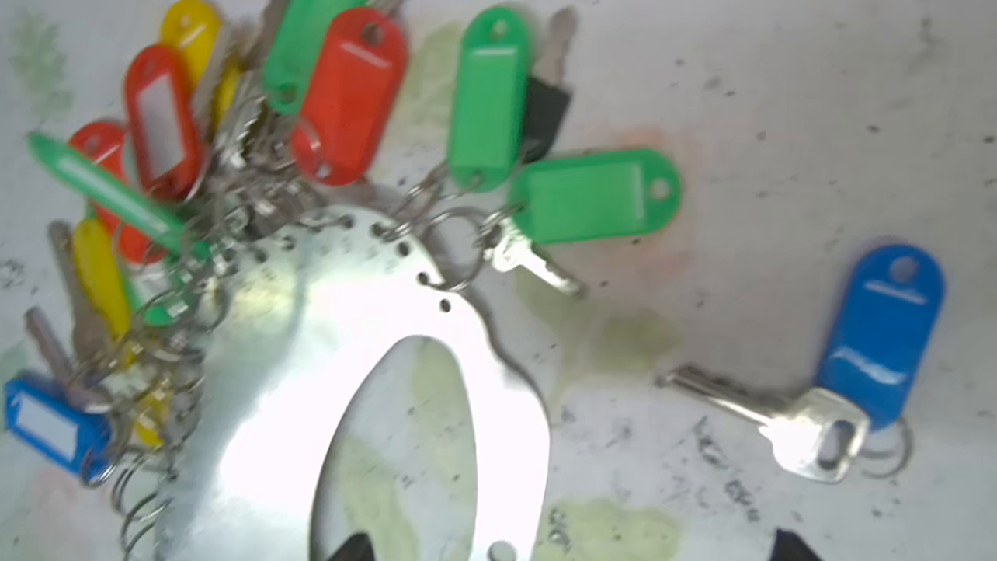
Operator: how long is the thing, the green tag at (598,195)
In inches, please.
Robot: Roughly 1.8 inches.
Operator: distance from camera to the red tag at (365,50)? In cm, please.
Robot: Roughly 14.9 centimeters.
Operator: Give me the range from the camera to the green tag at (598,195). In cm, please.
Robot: Estimated at 14.5 centimeters.
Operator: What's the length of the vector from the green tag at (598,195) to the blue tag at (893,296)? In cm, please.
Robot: 8.1 centimeters
